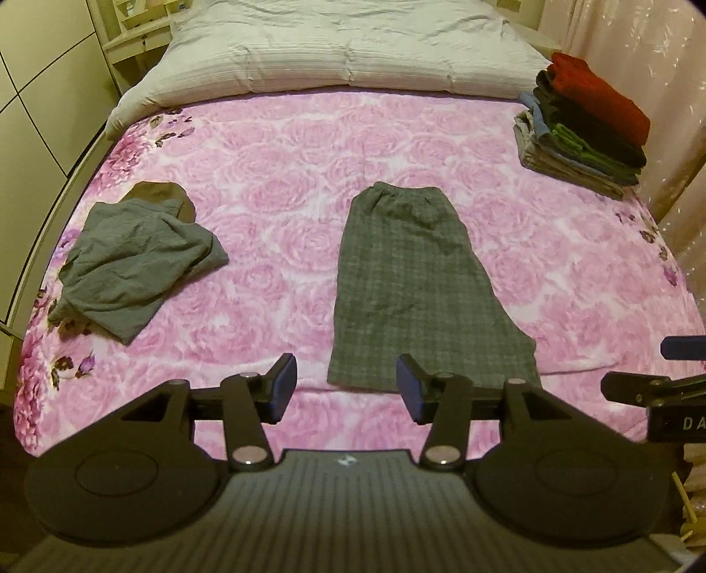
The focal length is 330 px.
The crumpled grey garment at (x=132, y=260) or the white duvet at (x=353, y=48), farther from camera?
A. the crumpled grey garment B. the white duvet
B.
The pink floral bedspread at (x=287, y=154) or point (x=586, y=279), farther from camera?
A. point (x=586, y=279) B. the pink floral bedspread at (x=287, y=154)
B.
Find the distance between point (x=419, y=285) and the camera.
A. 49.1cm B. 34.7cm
A.
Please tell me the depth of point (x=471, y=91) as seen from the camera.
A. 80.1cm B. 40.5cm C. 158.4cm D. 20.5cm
A.
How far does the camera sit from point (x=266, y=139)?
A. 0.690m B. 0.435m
A.
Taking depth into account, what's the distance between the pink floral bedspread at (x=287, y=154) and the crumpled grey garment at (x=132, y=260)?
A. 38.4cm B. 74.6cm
A.
